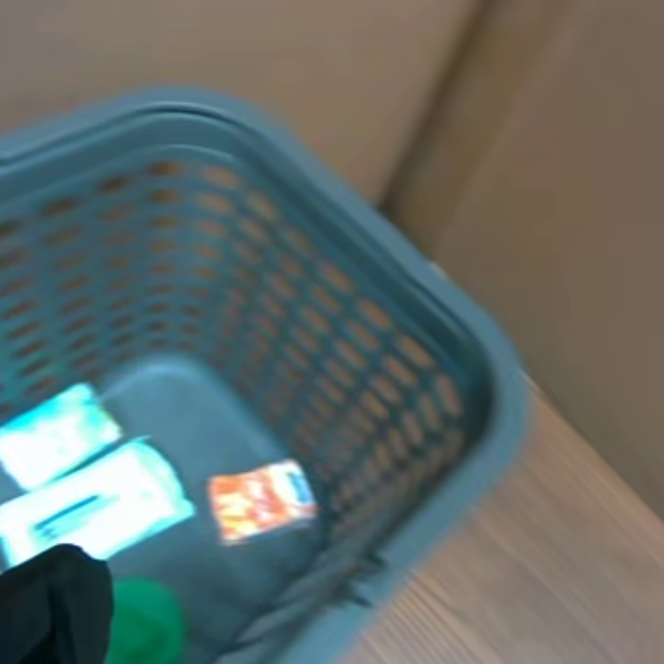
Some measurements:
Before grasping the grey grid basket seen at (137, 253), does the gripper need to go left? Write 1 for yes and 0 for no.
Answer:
1
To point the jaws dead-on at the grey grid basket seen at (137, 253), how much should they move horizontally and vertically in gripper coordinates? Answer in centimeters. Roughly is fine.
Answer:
Left 18 centimeters; down 6 centimeters.
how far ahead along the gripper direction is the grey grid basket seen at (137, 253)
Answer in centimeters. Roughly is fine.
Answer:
~36 centimeters.
